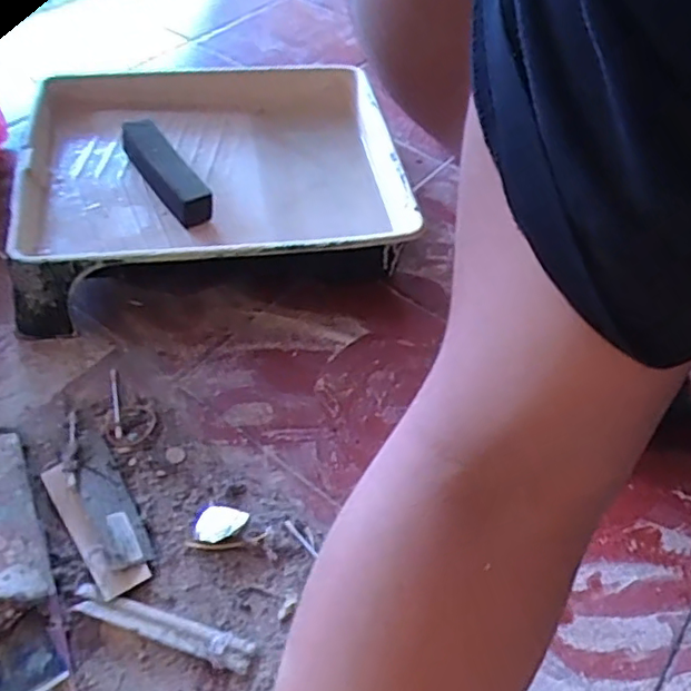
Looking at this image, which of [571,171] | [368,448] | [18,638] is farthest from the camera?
[368,448]

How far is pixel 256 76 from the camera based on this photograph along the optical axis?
0.701m

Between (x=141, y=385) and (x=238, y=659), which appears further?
(x=141, y=385)

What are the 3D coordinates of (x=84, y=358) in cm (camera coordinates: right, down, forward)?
(-21.4, 1.1, 55.4)

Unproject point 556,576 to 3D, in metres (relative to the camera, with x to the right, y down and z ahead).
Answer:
(0.079, 0.086, 0.248)

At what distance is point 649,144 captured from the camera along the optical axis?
15.4 cm

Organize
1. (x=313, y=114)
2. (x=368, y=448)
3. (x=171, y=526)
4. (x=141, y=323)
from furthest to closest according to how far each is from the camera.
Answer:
(x=313, y=114), (x=141, y=323), (x=368, y=448), (x=171, y=526)

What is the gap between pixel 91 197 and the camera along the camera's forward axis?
23.79 inches

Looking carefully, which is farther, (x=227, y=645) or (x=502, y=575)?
(x=227, y=645)

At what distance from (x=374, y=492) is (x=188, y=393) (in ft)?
1.077

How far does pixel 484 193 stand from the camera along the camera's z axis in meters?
0.202

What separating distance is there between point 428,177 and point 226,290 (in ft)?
0.908

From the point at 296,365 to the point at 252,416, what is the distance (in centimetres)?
6.1

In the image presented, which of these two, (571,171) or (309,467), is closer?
(571,171)

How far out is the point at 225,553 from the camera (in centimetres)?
45.5

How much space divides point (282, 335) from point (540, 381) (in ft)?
1.325

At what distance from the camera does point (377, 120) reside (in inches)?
28.55

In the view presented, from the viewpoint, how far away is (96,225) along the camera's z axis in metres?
0.592

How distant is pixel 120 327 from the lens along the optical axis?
579 millimetres

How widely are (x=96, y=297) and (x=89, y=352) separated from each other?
0.061m

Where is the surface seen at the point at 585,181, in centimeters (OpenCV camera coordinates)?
(5.9, -4.0, 16.5)

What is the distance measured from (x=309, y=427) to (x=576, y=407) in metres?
0.341

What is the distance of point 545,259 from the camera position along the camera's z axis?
0.179 metres
